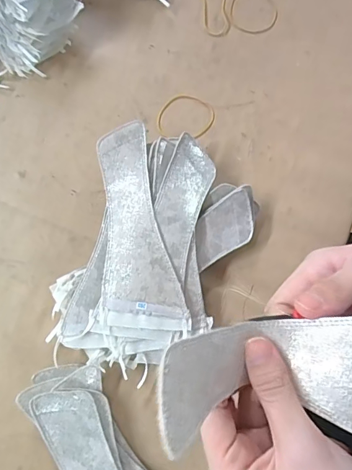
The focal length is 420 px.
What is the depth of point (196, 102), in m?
0.380
